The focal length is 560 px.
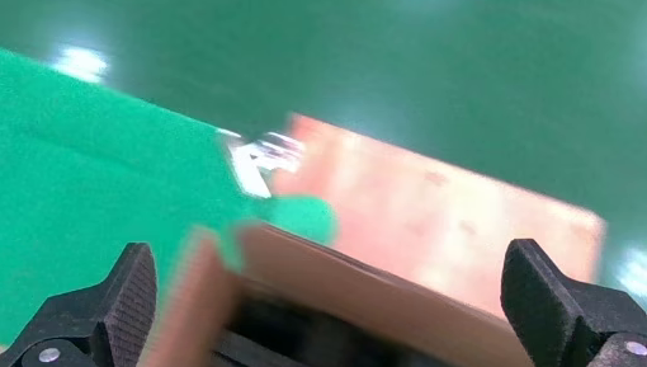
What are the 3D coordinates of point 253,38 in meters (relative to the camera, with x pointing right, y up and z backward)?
(-0.069, 0.140, -0.549)

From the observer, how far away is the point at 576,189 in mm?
524

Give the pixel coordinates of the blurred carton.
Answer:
[364, 297]

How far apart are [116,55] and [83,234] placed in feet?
0.582

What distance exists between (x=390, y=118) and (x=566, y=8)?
21.7 cm

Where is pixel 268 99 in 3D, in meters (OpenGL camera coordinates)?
(-0.053, 0.079, -0.532)

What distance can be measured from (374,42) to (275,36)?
9.7 cm

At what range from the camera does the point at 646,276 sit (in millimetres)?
506

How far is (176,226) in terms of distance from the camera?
0.493 meters

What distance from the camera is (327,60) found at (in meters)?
0.547

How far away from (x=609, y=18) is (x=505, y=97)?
141 mm

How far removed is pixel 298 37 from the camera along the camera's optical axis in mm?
552

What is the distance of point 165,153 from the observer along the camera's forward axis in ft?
1.679

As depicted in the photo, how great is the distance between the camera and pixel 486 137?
534 mm

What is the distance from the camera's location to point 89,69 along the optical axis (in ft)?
1.741
